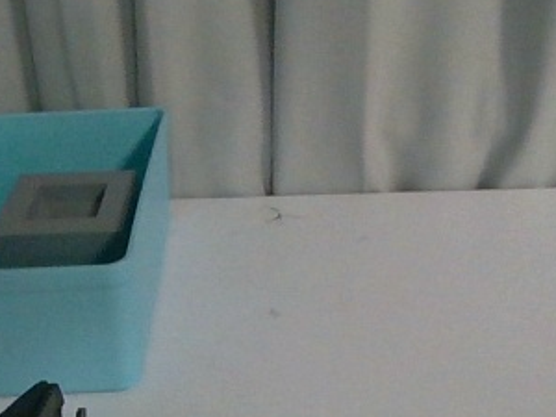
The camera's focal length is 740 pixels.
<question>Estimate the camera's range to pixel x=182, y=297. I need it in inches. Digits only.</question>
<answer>22.3</answer>
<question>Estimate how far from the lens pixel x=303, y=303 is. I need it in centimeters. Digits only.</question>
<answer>56.1</answer>
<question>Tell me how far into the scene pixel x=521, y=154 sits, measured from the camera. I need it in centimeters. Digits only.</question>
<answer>68.5</answer>
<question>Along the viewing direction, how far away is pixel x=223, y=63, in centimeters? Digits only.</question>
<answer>63.1</answer>
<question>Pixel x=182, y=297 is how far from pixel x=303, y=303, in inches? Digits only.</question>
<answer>3.6</answer>
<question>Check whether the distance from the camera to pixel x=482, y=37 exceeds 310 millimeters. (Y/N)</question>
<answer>Y.</answer>
